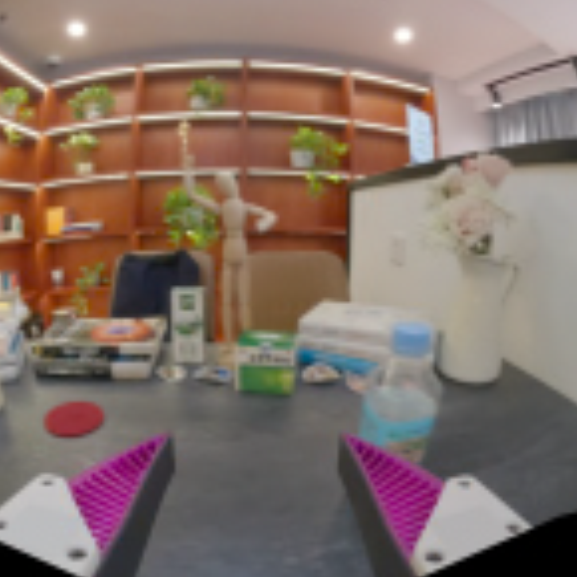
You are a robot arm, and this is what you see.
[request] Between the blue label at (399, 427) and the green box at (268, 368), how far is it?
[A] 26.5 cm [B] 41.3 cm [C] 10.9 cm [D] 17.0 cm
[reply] A
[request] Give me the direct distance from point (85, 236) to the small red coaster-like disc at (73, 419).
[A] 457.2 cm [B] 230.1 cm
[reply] B
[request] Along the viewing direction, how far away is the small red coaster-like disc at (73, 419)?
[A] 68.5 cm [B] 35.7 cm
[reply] B
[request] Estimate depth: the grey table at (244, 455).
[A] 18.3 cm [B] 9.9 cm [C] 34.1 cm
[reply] C
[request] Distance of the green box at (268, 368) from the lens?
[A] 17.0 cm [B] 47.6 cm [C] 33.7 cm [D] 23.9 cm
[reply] B
